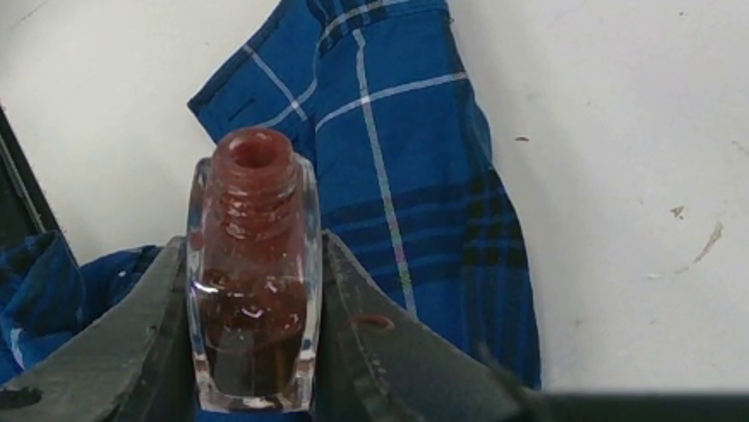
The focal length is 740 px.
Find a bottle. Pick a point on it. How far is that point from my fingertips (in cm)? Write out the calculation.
Where the fingertips would meet: at (260, 249), depth ≈ 14.9 cm
Bottle: at (252, 232), depth ≈ 11.1 cm
Ahead = object depth − fingertip depth = 11.1 − 14.9 = -3.8 cm
Right of the fingertips ≈ -0.1 cm
Down from the fingertips ≈ -0.7 cm
Total distance = √(ahead² + right² + down²) = √((-3.8)² + (-0.1)² + (-0.7)²) = 3.9 cm
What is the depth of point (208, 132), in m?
0.389
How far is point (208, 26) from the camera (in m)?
0.426
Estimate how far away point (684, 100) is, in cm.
31.2
